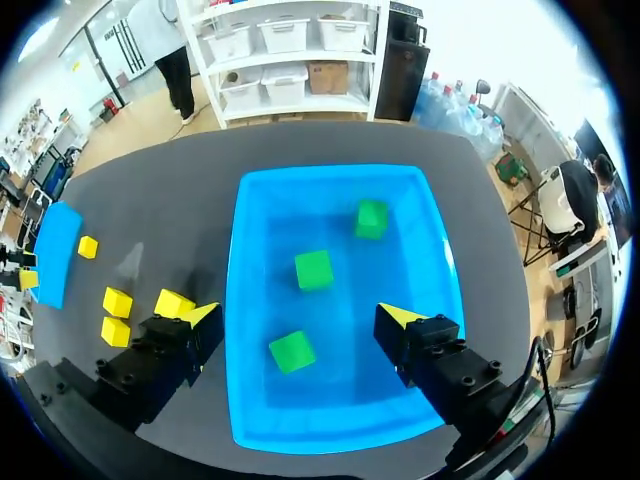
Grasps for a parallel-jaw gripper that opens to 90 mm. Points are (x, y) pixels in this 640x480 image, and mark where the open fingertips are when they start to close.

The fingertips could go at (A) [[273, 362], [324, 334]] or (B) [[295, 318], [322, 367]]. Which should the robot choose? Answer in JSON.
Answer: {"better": "B", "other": "blocked"}

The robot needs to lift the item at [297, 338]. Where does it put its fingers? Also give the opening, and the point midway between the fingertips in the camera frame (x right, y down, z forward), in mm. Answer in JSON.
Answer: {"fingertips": [[297, 320], [300, 376]], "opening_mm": 55, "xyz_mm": [-8, 105, 172]}

